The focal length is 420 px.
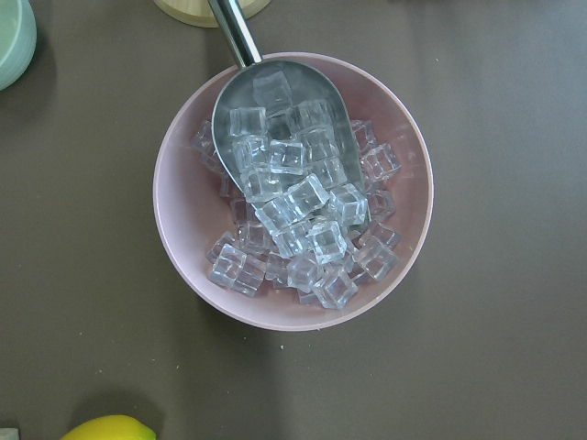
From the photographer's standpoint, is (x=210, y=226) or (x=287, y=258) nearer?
(x=287, y=258)

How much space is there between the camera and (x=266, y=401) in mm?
385

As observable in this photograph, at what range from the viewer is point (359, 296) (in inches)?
12.39

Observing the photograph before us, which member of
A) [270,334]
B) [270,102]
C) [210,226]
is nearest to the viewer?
[270,102]

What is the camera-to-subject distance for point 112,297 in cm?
39.8

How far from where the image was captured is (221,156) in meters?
0.309

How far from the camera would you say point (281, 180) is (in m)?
0.311

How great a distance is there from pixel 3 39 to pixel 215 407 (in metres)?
0.407

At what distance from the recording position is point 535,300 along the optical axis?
0.380m

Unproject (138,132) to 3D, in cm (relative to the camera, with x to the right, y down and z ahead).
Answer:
(-15.0, -8.3, 40.8)

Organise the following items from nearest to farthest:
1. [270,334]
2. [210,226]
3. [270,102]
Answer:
[270,102] < [210,226] < [270,334]

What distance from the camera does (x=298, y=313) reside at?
32.2 centimetres

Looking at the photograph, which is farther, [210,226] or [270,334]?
[270,334]

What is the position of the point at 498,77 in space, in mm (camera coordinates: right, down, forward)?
(190, -132, 394)

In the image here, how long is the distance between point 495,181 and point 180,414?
360 mm

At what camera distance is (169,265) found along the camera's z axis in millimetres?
398

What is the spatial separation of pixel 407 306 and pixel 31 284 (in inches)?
13.92

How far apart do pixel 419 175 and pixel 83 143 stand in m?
0.314

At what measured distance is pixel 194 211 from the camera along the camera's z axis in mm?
348

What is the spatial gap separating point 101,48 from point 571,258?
1.591 ft

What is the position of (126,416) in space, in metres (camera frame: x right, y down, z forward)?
(-0.148, 0.174, 0.372)

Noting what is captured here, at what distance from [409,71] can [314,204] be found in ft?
0.606
